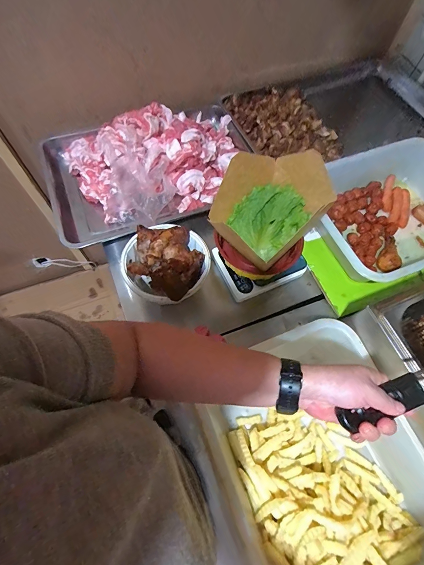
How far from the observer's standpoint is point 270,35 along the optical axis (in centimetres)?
82.4

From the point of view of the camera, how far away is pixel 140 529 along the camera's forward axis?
198 mm

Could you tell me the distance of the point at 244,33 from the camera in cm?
79.3

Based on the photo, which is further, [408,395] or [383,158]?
[383,158]

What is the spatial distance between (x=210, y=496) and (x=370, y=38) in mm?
1249

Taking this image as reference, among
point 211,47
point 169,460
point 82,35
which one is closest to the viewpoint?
point 169,460

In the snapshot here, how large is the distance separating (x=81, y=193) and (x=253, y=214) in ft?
1.417

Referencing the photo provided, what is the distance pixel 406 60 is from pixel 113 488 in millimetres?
1240

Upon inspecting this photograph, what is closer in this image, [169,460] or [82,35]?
[169,460]

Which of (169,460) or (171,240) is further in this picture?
(171,240)

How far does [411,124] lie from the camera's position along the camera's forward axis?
956 mm

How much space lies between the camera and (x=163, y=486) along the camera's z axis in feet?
0.759

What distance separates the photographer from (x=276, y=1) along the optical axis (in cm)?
75.2

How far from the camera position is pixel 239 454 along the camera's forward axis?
474 mm

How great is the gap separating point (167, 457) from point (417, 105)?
116.8cm

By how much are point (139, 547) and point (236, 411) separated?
357mm

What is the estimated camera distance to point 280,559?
0.403m

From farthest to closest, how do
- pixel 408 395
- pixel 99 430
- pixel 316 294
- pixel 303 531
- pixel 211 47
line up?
pixel 211 47
pixel 316 294
pixel 303 531
pixel 408 395
pixel 99 430

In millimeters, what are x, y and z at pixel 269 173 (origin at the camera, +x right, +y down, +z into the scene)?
(111, -213, 578)

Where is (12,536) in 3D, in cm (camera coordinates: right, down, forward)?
(-9.6, 12.3, 14.3)

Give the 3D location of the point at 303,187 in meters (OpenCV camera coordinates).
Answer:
(0.176, -0.183, 0.570)

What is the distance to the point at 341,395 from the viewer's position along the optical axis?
305 millimetres

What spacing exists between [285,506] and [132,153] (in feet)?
2.339
